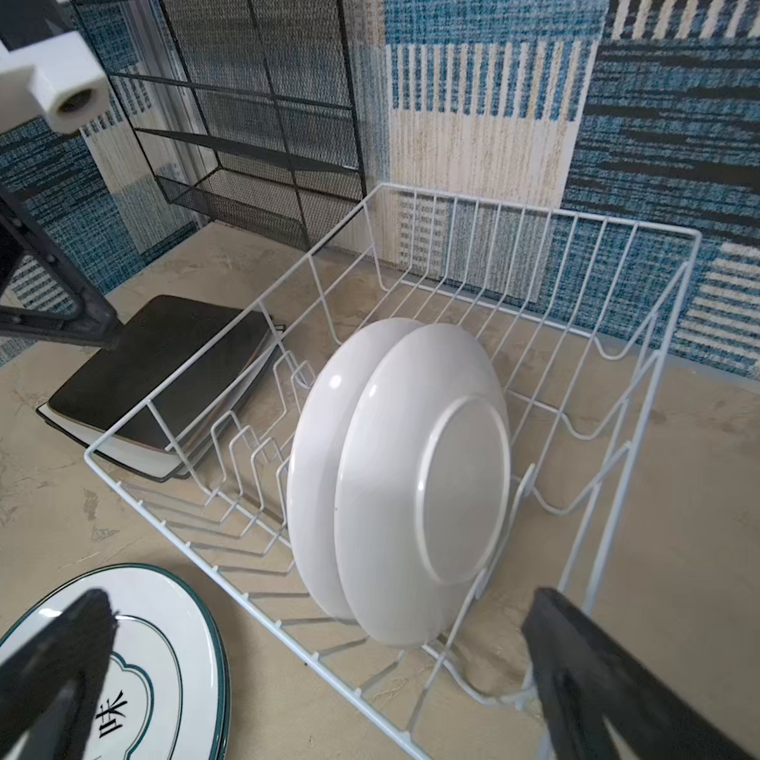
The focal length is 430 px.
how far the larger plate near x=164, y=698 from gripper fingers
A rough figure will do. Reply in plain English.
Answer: Distance from the fingertips to the larger plate near x=164, y=698: 29 centimetres.
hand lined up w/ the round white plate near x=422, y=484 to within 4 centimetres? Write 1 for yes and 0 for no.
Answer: 0
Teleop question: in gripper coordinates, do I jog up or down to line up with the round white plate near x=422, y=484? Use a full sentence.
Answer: In gripper coordinates, the vertical direction toward the round white plate near x=422, y=484 is down.
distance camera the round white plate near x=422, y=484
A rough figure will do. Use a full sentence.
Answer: From the lens, the round white plate near x=422, y=484 is about 24 centimetres away.
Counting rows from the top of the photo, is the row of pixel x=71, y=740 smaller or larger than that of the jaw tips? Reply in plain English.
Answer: The row number is larger for pixel x=71, y=740.
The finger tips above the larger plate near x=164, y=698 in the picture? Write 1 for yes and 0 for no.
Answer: 1.
